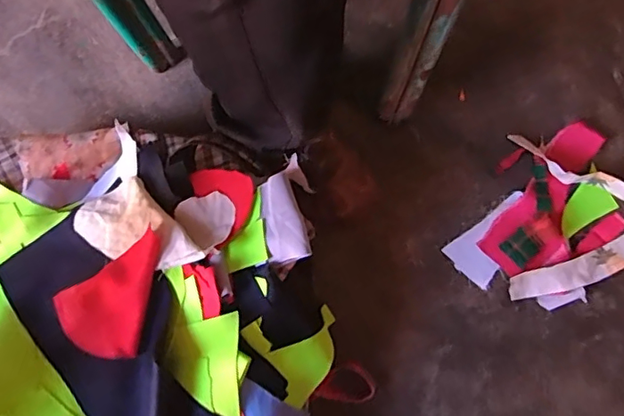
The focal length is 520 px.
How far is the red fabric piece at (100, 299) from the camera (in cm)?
50.4
